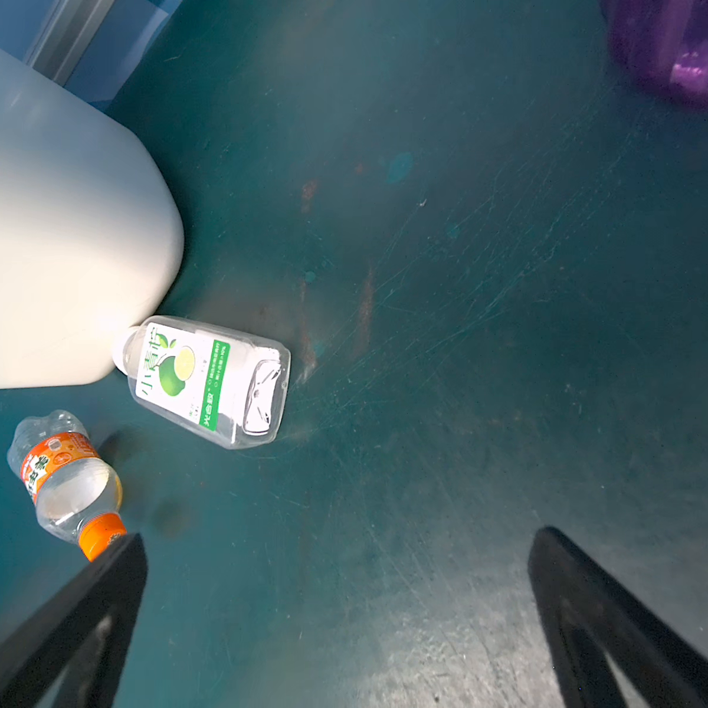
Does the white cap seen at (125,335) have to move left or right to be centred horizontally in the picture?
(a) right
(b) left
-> a
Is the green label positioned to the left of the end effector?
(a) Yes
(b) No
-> a
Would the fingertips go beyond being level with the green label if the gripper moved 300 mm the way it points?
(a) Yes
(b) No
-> a
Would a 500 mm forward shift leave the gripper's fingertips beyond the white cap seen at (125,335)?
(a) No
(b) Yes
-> b
